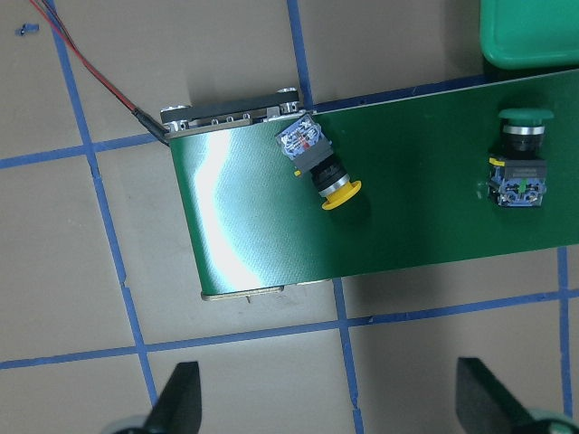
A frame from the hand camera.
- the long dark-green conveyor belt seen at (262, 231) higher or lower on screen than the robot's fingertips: higher
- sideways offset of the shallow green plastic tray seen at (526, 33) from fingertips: right by 20.8 cm
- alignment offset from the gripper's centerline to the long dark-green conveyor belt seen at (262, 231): left by 4.1 cm / up by 2.1 cm
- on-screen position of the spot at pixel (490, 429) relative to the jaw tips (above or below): below
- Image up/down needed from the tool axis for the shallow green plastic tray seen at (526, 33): up
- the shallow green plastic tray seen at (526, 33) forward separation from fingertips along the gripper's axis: 26.3 cm
